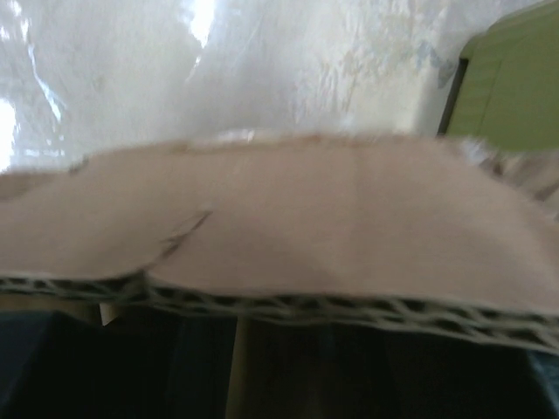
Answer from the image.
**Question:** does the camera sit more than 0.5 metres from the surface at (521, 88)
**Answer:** No

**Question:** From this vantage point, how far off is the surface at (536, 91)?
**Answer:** 0.268 metres.

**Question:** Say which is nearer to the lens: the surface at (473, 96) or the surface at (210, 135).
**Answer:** The surface at (210, 135) is closer to the camera.

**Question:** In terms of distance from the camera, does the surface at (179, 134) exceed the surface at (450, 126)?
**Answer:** No

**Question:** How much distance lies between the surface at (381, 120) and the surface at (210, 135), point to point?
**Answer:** They're about 0.169 metres apart.

